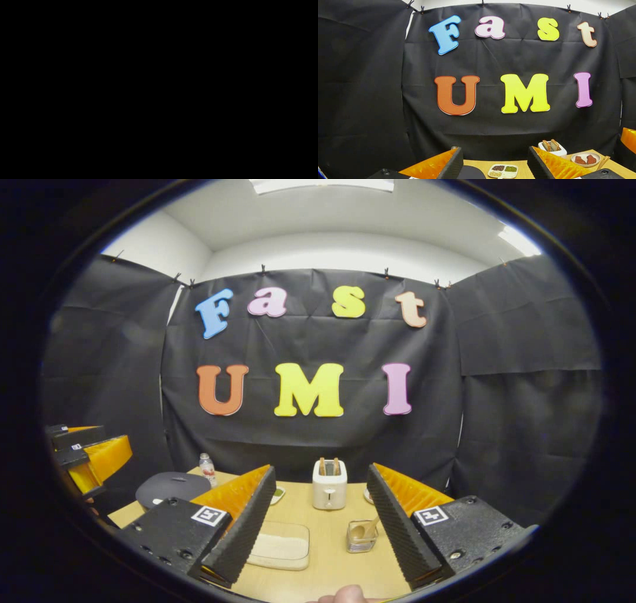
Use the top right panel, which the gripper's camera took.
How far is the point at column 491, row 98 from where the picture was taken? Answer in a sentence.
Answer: It's roughly 0.914 m from the lens.
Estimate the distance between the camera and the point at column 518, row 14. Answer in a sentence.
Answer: I'd estimate 0.950 m.
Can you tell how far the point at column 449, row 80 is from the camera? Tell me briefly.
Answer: Roughly 0.960 m from the viewpoint.
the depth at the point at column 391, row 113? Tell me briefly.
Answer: Somewhere near 0.838 m.
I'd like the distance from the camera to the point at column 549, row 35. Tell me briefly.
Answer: About 0.893 m.
